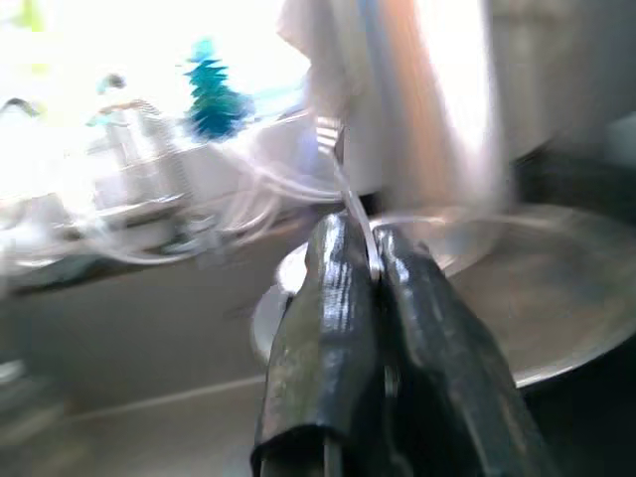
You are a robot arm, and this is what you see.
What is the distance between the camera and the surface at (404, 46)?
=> The estimated depth of the surface at (404, 46) from the camera is 11 inches.
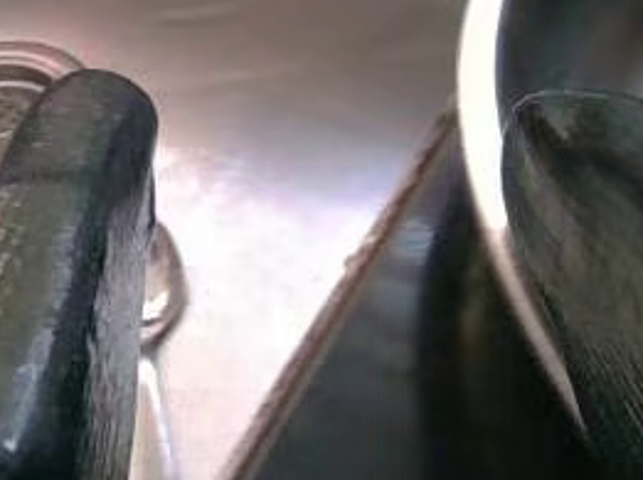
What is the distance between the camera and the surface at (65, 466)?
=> The estimated depth of the surface at (65, 466) from the camera is 2 inches.
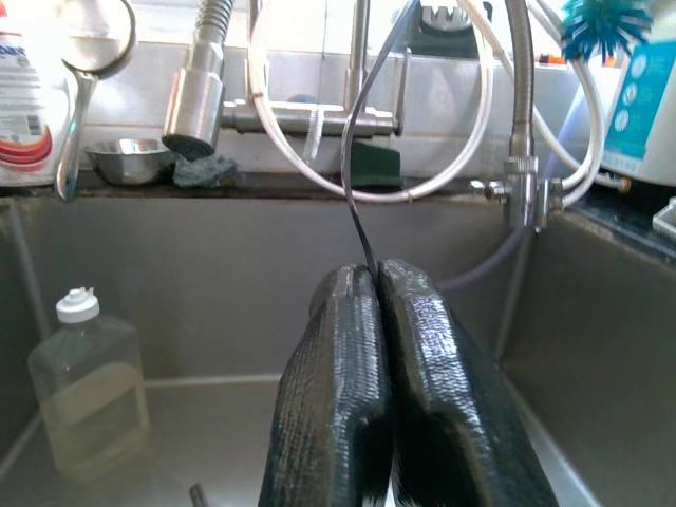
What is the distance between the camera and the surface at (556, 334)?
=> The estimated depth of the surface at (556, 334) from the camera is 16 inches.
